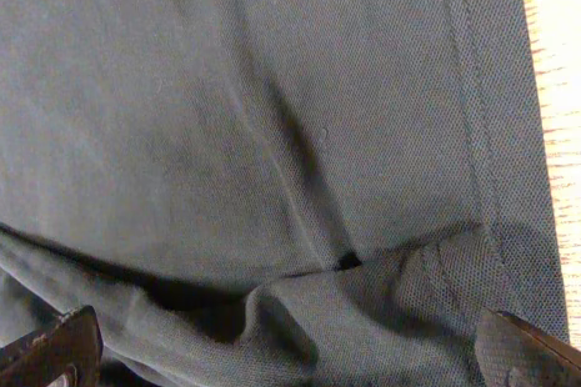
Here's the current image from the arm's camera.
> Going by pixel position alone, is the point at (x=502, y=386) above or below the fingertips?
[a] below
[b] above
[a] below
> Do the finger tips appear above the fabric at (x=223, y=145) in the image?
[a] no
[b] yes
[a] no
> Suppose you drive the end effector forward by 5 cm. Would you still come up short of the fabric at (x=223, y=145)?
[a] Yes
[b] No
[a] Yes
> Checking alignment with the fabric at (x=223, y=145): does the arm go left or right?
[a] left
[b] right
[a] left
